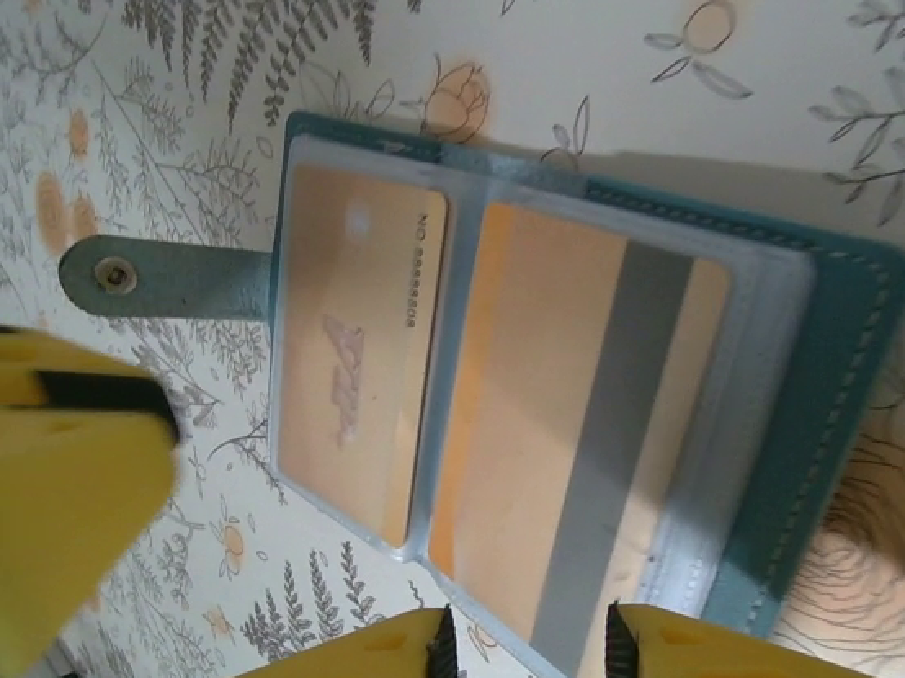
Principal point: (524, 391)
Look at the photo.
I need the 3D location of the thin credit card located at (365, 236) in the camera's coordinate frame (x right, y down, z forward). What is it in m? (-0.037, -0.036, 0.148)
